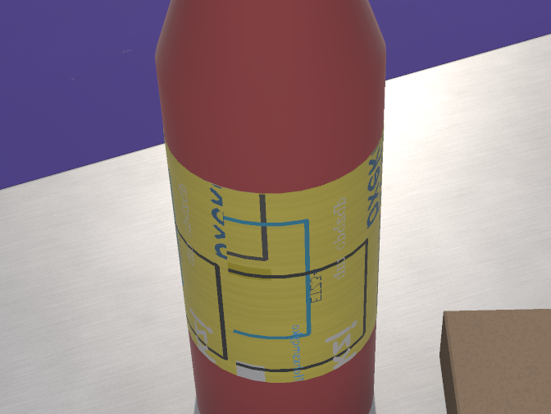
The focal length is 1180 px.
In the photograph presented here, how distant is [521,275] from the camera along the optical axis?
43.5 cm

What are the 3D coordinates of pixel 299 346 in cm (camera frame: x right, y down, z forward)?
(0.7, 4.0, 34.0)

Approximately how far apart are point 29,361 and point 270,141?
0.165 metres

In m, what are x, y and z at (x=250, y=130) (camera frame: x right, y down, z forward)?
(-0.006, -0.019, 0.287)

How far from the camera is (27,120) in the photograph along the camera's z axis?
51.3 centimetres

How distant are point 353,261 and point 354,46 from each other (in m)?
0.068

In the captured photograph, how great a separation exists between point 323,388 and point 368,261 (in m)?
0.045

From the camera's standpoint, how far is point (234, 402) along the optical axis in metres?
0.363

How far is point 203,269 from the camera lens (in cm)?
33.0

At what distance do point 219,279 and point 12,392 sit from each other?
11.3 centimetres

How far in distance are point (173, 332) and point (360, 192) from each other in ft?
0.429

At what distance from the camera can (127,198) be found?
474 millimetres

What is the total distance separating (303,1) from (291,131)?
32mm

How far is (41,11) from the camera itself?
576 millimetres

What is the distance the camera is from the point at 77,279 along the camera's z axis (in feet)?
1.447

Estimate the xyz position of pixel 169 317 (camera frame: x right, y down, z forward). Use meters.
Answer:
(-0.038, 0.040, 0.426)

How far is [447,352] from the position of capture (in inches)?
15.11

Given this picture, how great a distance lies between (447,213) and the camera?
1.513 ft
